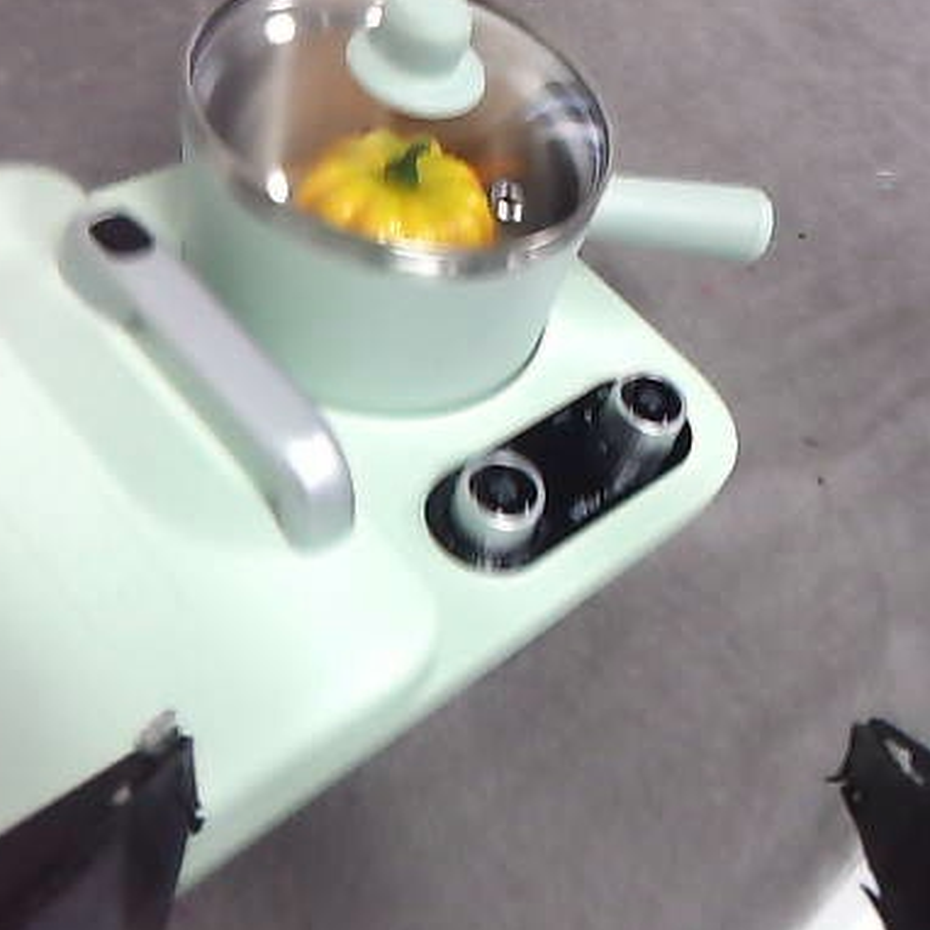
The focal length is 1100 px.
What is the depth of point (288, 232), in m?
0.36
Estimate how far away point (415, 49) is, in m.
0.37
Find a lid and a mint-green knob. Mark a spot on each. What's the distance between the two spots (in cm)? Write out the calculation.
Lid: pixel (307, 62), depth ≈ 40.7 cm
Mint-green knob: pixel (417, 62), depth ≈ 37.4 cm
Difference in the image plane ≈ 4.5 cm
Depth difference = 40.7 − 37.4 = 3.3 cm
Distance = √(difference in the image plane² + depth difference²) = √(4.5² + 3.3²) = 5.6 cm
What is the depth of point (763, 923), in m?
0.42
